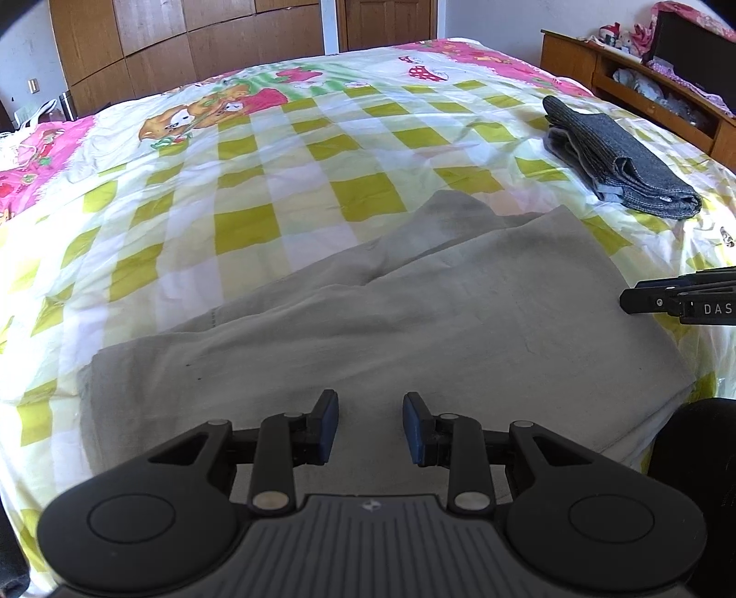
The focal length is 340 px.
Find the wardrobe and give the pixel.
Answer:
[184, 42]

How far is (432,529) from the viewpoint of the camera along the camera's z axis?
0.053m

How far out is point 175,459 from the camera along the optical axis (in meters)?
0.072

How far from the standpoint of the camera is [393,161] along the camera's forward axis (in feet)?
1.098

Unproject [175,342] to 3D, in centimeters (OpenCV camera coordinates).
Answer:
(-11.5, 1.4, 17.9)

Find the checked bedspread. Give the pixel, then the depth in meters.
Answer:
[284,156], 0.360 meters

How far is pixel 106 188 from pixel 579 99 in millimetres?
1009

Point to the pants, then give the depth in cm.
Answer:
[413,322], 20.5 cm

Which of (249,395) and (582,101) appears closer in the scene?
(249,395)

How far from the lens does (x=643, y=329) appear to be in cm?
19.4

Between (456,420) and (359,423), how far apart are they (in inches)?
3.00

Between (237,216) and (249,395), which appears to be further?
(237,216)

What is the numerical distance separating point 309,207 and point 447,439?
244mm

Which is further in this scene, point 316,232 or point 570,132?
point 570,132

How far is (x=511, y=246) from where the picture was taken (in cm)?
23.6

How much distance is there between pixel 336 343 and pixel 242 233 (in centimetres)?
14.4

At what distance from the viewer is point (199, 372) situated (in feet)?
0.575

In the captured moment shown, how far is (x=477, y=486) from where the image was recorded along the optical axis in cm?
6.3

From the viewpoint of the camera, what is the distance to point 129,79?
4.350 ft

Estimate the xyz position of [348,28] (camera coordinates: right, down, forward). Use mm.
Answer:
(-176, -2362, 2046)
